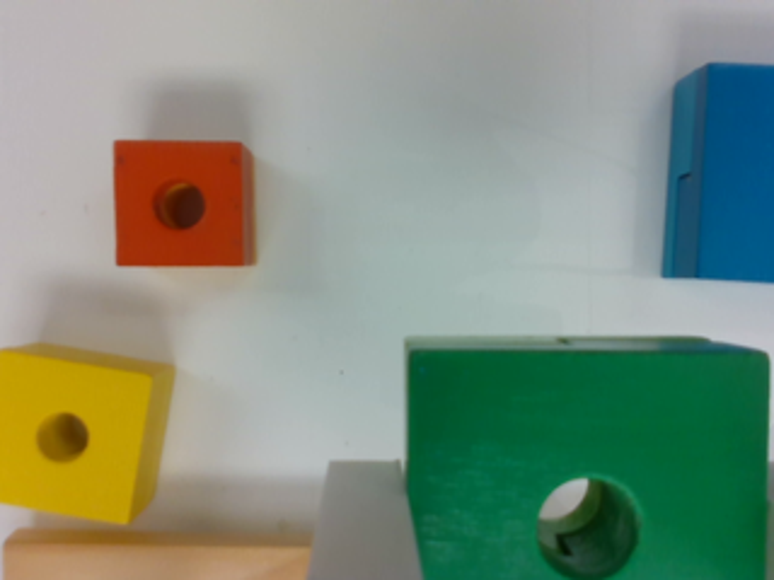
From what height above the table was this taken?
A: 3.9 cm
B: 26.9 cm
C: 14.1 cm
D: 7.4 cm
B

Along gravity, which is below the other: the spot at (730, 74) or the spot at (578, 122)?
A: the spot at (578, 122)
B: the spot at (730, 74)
A

